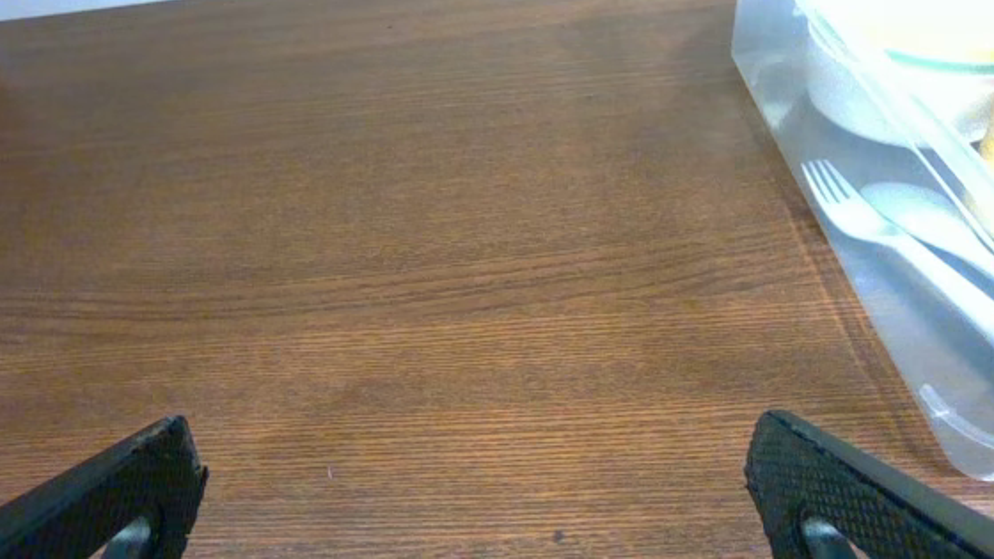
Before grasping the container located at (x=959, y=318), should you move the gripper right? yes
Along the viewing direction, how far away is the container? 19.0 centimeters
